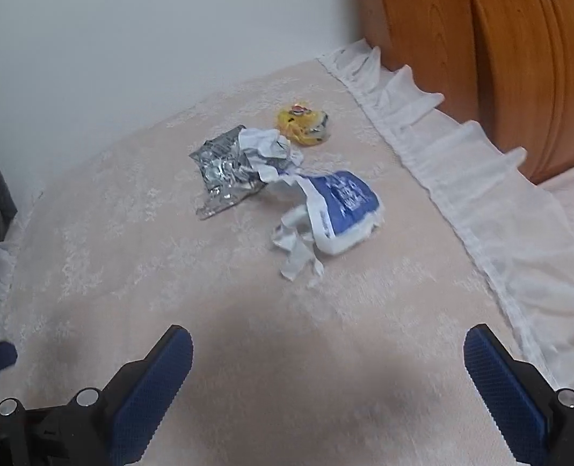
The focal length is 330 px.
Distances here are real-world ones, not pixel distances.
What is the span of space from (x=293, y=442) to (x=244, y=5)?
50.7 cm

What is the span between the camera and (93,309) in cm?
29.9

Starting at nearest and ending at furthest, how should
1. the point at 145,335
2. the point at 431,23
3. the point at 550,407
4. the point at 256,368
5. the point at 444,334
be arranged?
1. the point at 550,407
2. the point at 444,334
3. the point at 256,368
4. the point at 145,335
5. the point at 431,23

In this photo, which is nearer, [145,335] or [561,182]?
[145,335]

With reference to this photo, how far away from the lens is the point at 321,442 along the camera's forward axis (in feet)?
0.573

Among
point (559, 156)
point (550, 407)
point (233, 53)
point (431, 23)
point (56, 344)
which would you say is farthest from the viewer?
point (559, 156)

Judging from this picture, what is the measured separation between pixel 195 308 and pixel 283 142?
0.167m

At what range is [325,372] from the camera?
0.202m

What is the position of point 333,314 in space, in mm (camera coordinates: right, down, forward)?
(32, 57, 225)

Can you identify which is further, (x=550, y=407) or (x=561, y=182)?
(x=561, y=182)

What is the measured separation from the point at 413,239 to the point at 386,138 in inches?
4.87

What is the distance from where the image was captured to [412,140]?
0.302 meters

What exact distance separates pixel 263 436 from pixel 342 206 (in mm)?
165

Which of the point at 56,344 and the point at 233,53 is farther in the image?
the point at 233,53

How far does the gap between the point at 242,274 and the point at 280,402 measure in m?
0.110

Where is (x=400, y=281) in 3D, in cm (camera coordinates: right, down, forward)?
(8.0, 3.5, 22.3)

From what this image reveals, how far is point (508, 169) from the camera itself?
236 millimetres

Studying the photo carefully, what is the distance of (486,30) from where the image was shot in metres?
0.334

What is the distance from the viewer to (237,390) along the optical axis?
21.2cm

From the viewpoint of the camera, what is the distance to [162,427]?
207 millimetres

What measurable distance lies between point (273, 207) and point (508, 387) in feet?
0.840

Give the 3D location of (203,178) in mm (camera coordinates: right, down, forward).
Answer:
(-93, -59, 355)

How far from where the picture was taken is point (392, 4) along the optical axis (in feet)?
1.058
